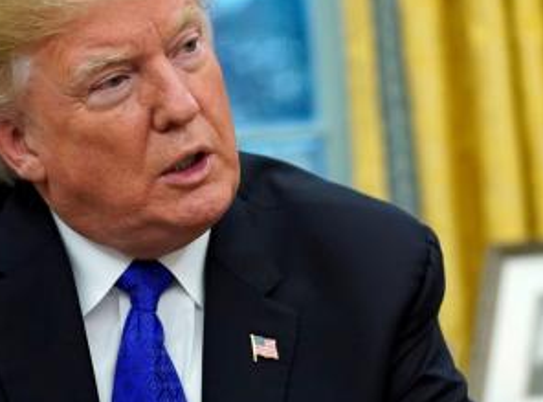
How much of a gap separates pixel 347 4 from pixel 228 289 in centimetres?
169

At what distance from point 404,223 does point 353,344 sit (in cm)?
18

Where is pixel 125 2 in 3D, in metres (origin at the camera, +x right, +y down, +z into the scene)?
(-0.14, -0.19, 2.06)

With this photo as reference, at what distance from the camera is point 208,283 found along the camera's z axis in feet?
6.99

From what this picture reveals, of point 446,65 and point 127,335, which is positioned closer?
point 127,335

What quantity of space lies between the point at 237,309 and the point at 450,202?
1642 mm

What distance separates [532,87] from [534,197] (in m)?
0.20

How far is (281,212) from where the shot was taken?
2.25 m

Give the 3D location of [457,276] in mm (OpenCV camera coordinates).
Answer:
(336, 136, 3739)

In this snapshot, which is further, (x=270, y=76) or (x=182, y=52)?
(x=270, y=76)

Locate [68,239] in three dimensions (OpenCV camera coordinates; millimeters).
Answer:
(-210, 40, 2167)

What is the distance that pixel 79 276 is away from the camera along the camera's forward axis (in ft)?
7.06

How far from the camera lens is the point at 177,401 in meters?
2.04

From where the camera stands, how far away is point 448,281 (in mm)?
3702

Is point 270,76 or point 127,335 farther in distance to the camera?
point 270,76

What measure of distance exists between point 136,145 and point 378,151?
1703 mm

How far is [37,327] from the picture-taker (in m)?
2.09

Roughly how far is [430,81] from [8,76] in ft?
5.37

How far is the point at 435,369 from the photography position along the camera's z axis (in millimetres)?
2127

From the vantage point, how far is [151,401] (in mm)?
2033

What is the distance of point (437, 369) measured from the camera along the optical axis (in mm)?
2129
